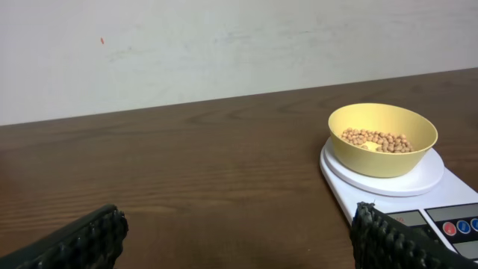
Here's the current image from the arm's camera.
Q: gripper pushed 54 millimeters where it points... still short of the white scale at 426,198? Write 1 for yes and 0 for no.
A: 1
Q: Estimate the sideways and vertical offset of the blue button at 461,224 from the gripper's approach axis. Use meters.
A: In the gripper frame, pointing the fingers straight at the blue button at 461,224 calls for a shift of 0.215 meters right and 0.109 meters down.
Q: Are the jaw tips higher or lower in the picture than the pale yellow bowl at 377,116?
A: The jaw tips are lower in the picture.
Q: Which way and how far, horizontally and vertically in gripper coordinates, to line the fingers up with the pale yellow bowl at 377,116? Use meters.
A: Shift 0.189 meters right and 0.053 meters down.
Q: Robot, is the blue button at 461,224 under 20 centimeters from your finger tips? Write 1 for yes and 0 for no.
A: 0
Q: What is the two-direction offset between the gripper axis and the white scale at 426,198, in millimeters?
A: It's 199 millimeters right and 103 millimeters down in the gripper's frame.
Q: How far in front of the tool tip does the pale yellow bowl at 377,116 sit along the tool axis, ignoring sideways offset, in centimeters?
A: 24.0 centimeters or so.
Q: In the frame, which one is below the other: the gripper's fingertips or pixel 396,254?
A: In the frame, pixel 396,254 is below the gripper's fingertips.
